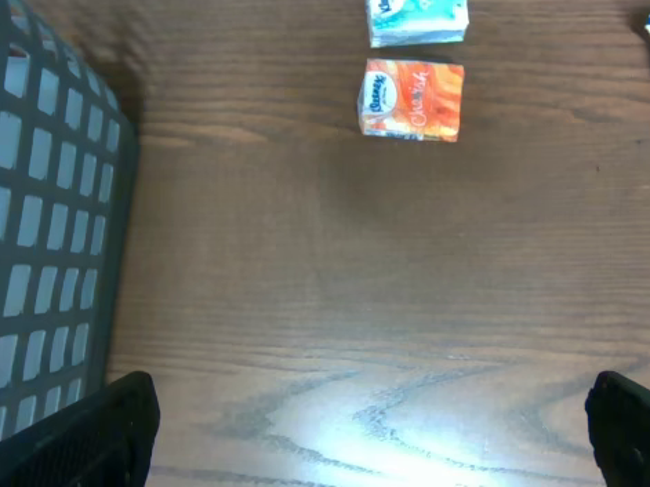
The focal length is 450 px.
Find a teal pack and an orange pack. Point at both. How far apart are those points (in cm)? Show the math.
Teal pack: pixel (414, 17), depth ≈ 33.3 cm
Orange pack: pixel (411, 88), depth ≈ 32.8 cm
Gap across the image ≈ 5.6 cm
Depth gap = 33.3 − 32.8 = 0.5 cm
Total distance = √(gap across the image² + depth gap²) = √(5.6² + 0.5²) = 5.6 cm
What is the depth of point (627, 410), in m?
0.08
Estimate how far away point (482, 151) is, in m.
0.35
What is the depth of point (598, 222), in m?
0.34
